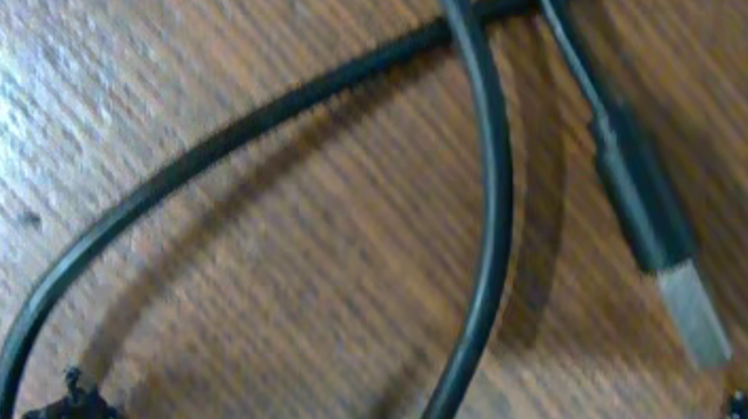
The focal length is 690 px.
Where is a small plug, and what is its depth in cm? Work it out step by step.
Position in the image: (653, 221)
Opposite edges: (608, 114), (715, 366)
Apparent span = √((715 − 608)² + (366 − 114)²) = 274 px
Physical span ≈ 3.9 cm
Distance = focal length × physical span ÷ apparent span = 690 × 3.9 ÷ 274 = 9.8 cm
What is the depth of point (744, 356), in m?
0.096
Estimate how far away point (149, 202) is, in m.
0.095
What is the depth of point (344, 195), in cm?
9.5
